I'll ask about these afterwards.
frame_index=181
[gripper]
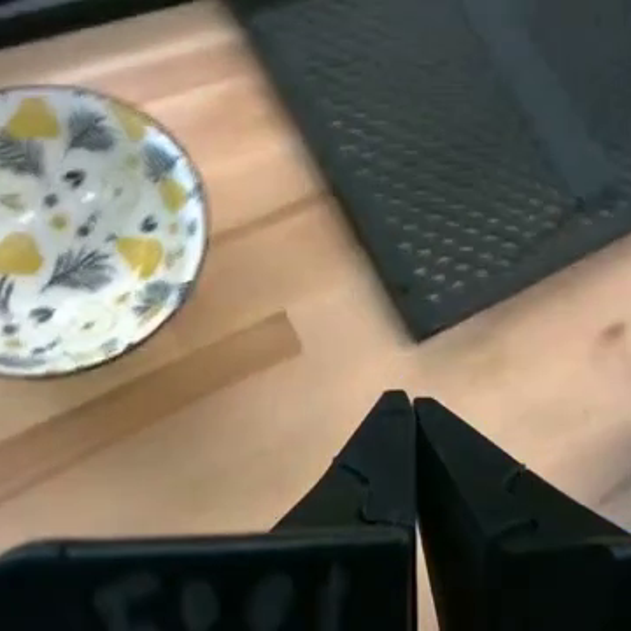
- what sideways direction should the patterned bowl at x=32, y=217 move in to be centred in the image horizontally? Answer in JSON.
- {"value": "right"}
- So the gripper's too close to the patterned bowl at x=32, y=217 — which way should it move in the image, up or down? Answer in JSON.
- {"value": "down"}
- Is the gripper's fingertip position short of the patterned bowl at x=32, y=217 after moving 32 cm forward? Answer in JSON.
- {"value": false}
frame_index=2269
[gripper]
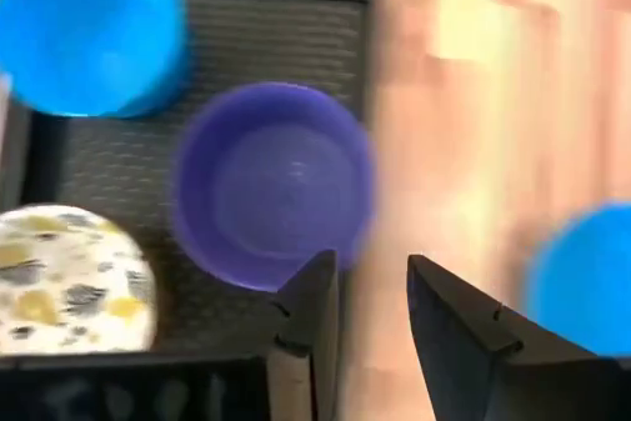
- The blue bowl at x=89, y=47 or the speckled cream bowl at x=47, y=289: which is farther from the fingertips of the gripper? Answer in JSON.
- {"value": "blue bowl"}
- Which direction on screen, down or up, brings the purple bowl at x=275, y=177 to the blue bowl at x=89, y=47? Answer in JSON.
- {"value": "up"}
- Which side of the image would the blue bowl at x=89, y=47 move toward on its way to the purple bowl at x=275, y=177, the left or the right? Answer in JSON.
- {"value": "right"}
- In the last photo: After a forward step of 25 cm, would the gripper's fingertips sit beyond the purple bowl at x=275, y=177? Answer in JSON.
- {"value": true}
